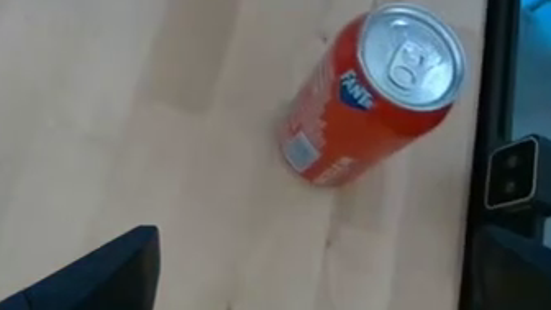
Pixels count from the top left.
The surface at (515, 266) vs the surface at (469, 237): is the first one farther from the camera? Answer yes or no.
No
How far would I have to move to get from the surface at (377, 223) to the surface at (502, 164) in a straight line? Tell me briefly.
approx 0.09 m
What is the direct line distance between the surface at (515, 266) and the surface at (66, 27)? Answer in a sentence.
It's about 0.32 m.
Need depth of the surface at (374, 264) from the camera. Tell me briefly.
Looks like 0.34 m.
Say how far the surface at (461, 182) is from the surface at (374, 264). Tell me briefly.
approx 0.09 m
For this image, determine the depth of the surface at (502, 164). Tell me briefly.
Close to 0.35 m.
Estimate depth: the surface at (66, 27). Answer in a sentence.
That's 0.33 m.
